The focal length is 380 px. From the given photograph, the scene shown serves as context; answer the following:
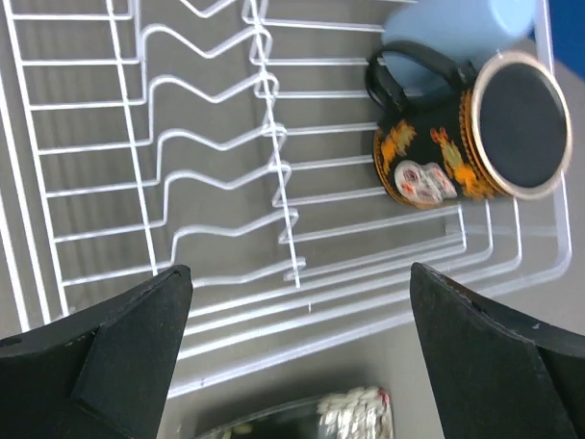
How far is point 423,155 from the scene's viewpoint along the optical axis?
0.289 metres

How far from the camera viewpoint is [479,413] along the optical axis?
0.292ft

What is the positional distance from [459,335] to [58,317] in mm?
282

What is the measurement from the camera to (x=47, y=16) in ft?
0.872

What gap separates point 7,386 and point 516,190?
285 millimetres

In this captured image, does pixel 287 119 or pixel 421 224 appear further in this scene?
pixel 421 224

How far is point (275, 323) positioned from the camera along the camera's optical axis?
33.6 centimetres

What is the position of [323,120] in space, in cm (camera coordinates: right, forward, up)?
(2.9, 34.7, 9.1)

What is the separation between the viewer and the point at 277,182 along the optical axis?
0.332 m

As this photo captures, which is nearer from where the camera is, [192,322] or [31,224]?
[31,224]

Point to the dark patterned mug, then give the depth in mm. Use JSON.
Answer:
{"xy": [445, 152], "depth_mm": 269}

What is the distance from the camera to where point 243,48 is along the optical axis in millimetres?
320

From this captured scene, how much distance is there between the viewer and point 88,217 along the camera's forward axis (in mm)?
281

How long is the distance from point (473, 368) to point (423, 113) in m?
0.233

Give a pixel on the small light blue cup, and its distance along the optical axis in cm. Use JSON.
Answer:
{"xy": [460, 22], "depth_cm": 27.2}

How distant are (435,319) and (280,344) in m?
0.240

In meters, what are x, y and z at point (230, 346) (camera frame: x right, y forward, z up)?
(-0.053, 0.322, -0.109)

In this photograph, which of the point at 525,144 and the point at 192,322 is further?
the point at 192,322

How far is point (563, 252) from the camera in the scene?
0.472 metres
